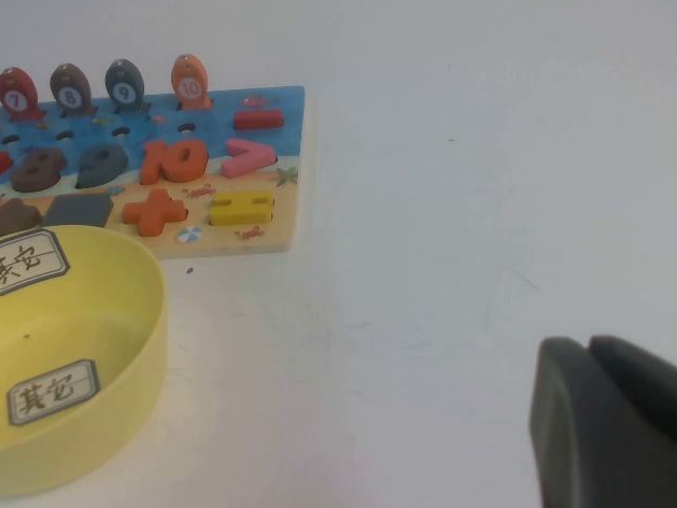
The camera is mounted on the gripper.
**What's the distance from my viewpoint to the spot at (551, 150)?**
399 millimetres

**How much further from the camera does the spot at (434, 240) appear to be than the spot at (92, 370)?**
57 millimetres

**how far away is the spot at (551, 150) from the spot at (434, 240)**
111 millimetres

